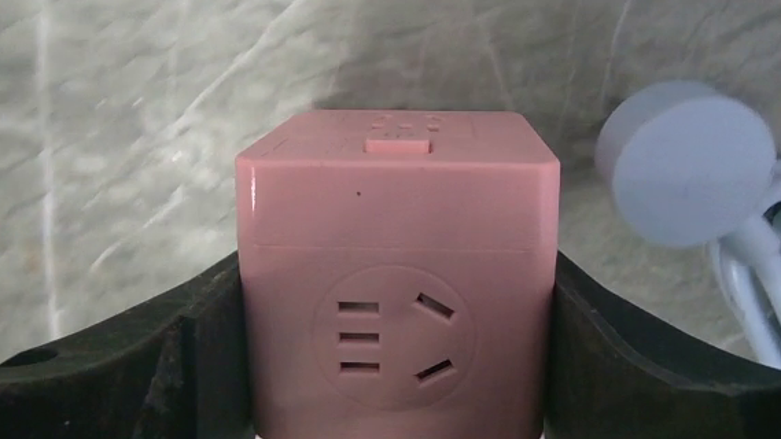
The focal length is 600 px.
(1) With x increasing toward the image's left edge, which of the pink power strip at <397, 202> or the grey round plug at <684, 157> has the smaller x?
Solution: The grey round plug.
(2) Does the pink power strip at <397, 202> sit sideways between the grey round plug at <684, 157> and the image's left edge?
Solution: Yes.
